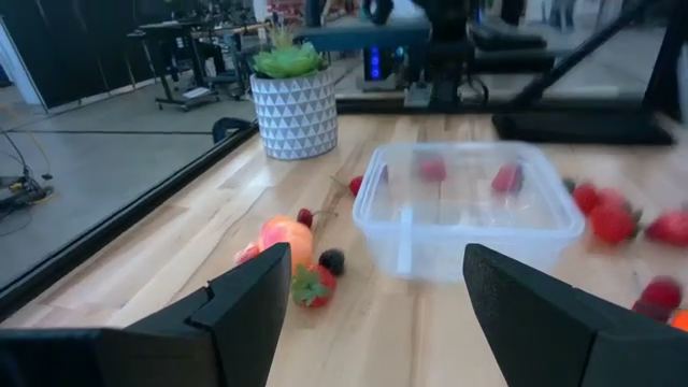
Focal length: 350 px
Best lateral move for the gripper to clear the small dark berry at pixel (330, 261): right.
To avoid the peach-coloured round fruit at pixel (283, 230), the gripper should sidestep right.
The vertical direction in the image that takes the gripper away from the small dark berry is up.
